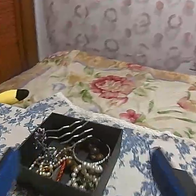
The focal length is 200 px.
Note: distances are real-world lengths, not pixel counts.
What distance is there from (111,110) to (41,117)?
0.557m

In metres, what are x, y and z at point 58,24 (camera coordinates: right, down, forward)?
(-0.443, -0.841, 2.191)

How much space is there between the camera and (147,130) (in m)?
0.808

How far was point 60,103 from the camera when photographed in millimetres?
859

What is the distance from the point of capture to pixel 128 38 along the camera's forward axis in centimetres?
202.9

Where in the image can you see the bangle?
(92, 149)

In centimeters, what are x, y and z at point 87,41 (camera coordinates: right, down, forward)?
(-11.0, -62.0, 218.6)

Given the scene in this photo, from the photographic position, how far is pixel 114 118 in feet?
2.863

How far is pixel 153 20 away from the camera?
1858 millimetres

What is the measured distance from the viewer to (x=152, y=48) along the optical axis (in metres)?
2.002

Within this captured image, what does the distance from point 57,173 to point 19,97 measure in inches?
21.51

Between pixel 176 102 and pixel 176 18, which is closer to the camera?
pixel 176 102

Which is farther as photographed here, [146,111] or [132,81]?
[132,81]

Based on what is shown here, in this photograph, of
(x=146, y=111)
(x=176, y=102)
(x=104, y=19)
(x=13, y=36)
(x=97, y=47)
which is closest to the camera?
(x=146, y=111)

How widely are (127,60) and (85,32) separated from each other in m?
0.547

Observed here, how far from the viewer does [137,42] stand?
202.2cm

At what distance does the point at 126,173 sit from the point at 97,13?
196.7 cm

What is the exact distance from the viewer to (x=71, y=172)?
0.304 meters
